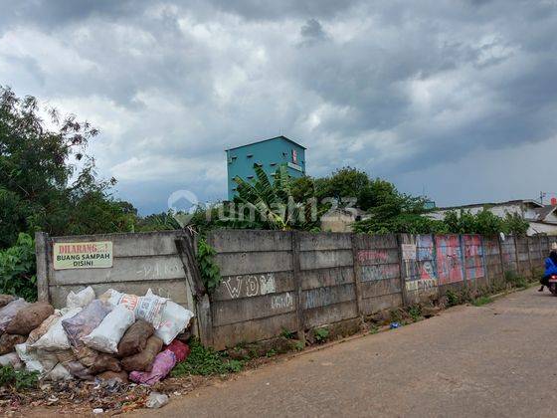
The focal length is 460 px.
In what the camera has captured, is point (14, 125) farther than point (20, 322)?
Yes

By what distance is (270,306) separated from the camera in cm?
761

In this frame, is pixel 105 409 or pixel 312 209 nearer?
pixel 105 409

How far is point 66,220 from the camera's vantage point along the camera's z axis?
12.1m

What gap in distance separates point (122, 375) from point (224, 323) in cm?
164

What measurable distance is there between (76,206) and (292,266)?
8.11 meters

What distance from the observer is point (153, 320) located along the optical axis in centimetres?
624

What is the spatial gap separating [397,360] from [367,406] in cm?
219

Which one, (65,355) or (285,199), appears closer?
(65,355)

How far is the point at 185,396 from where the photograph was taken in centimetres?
551

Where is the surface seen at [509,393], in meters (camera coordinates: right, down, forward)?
(2.60, 2.08, 5.29)

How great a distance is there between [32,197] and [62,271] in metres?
6.27

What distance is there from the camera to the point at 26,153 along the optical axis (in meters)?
12.3

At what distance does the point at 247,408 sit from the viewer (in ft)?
16.5

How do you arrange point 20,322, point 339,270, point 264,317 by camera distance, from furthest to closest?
1. point 339,270
2. point 264,317
3. point 20,322

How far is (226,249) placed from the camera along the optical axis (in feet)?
23.0

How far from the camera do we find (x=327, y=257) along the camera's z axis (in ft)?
29.8

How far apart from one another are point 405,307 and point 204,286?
253 inches

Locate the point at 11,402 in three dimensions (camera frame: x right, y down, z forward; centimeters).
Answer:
(-308, 223, 523)

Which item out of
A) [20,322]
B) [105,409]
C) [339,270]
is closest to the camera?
[105,409]

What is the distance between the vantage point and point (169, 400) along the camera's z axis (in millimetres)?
5372

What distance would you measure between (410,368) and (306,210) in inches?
242

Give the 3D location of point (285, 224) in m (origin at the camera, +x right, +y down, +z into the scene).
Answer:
(0.17, 0.38, 11.31)
